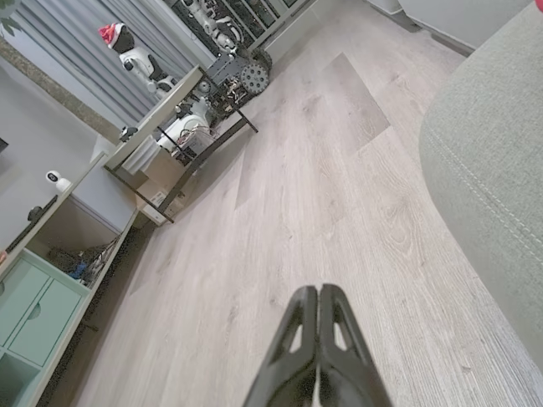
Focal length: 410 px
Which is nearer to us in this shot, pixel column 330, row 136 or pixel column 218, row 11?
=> pixel column 330, row 136
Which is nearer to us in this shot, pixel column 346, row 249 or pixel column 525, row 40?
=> pixel column 525, row 40
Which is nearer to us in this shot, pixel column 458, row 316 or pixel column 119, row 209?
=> pixel column 458, row 316
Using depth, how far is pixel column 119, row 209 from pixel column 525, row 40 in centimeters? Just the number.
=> 228
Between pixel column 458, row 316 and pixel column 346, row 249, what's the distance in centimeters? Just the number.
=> 38
